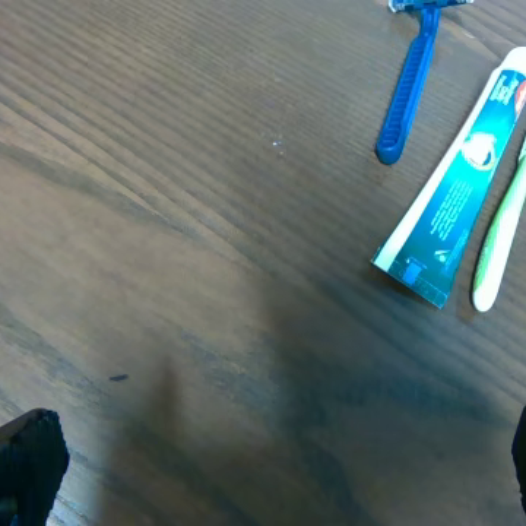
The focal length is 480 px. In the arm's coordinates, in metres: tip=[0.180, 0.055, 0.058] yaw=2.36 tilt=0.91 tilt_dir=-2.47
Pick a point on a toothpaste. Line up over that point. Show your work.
Toothpaste: at (418, 256)
Spot straight below the gripper: (244, 455)
Gap right in the image ≈ 0.065 m
Gap up in the image ≈ 0.075 m
Image right, in the arm's axes = (cos(yaw), sin(yaw)) = (cos(2.36), sin(2.36)) = (-0.710, 0.704)
Image up, in the arm's axes = (-sin(yaw), cos(yaw)) = (-0.704, -0.710)
Move = gap right · image right + gap up · image up = 0.065 · (-0.710, 0.704) + 0.075 · (-0.704, -0.710) = (-0.099, -0.007) m
New position = tip + move = (0.180, 0.055) + (-0.099, -0.007) = (0.081, 0.048) m
Length of the move = √((-0.099)² + (-0.007)²) = 0.099 m
Already lined up (within 0.02 m)? 0.099 ≥ 0.02, so no
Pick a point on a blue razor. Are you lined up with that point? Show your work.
Blue razor: at (402, 108)
Spot straight below the gripper: (244, 455)
Gap right in the image ≈ 0.069 m
Gap up in the image ≈ 0.155 m
Image right, in the arm's axes = (cos(yaw), sin(yaw)) = (cos(2.36), sin(2.36)) = (-0.710, 0.704)
Image up, in the arm's axes = (-sin(yaw), cos(yaw)) = (-0.704, -0.710)
Move = gap right · image right + gap up · image up = 0.069 · (-0.710, 0.704) + 0.155 · (-0.704, -0.710) = (-0.158, -0.061) m
New position = tip + move = (0.180, 0.055) + (-0.158, -0.061) = (0.022, -0.006) m
Length of the move = √((-0.158)² + (-0.061)²) = 0.169 m
Lined up (within 0.02 m)? 0.169 ≥ 0.02, so no
